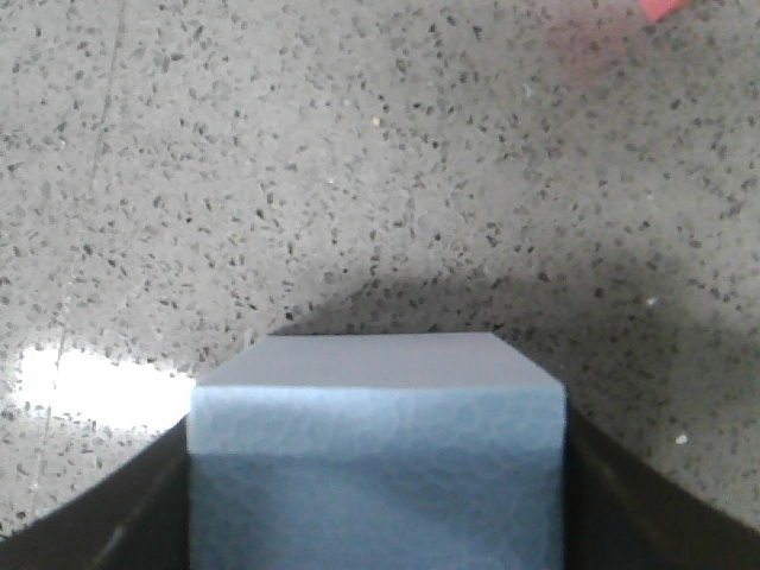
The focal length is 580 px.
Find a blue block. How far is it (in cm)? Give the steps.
Location: (401, 450)
Opposite edges: (190, 451), (562, 451)
Apparent span = 562 - 190 = 372 px
Physical span ~ 5.8 cm
Distance from the camera = focal length * physical span / apparent span = 580 * 5.8 / 372 = 9.0 cm
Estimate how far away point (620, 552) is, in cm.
7.4
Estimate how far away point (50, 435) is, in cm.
15.3
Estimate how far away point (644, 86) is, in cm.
15.1
